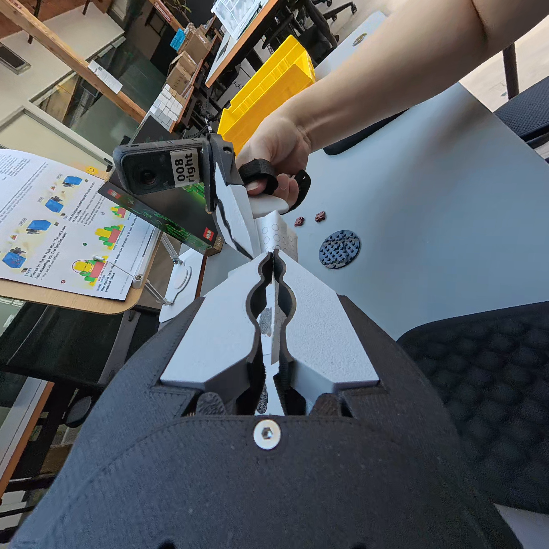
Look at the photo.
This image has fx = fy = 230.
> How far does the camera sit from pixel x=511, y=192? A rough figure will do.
0.23 m
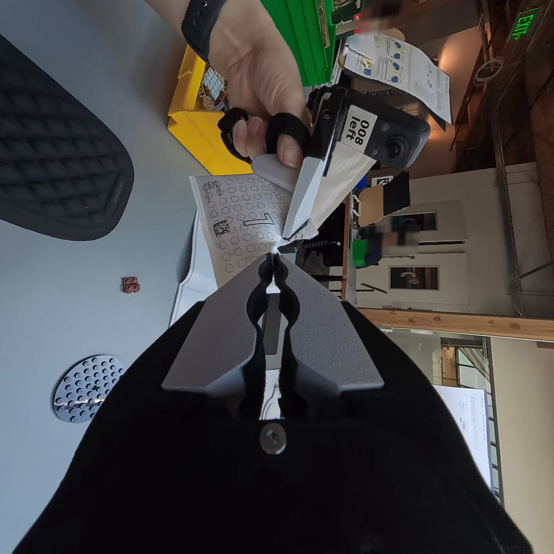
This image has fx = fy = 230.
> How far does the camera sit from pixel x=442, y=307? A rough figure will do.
4.05 m
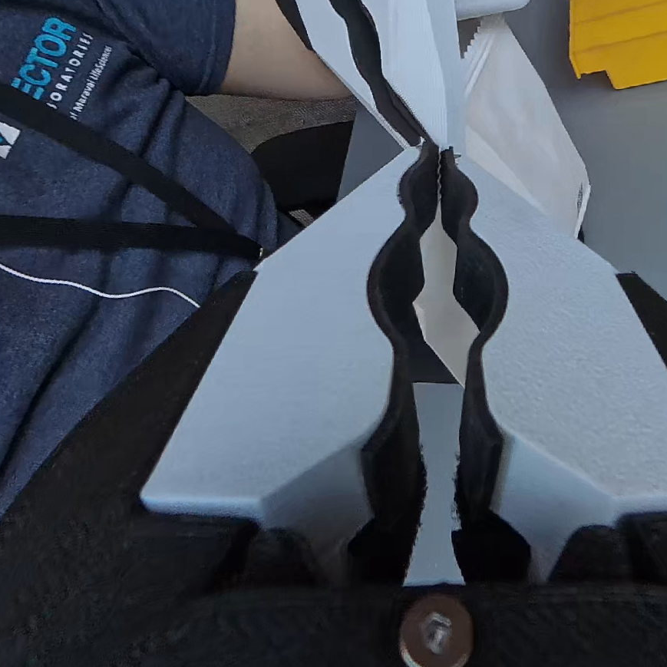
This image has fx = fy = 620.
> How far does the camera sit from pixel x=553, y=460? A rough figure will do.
0.07 m
